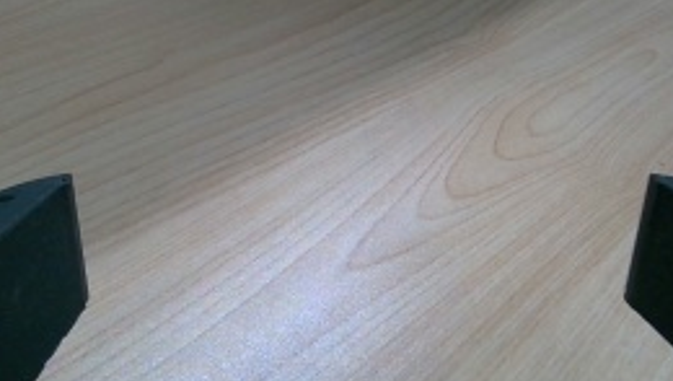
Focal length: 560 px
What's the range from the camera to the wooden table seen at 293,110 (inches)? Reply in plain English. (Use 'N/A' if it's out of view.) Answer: 7.4in.
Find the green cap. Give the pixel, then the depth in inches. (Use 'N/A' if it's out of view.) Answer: N/A
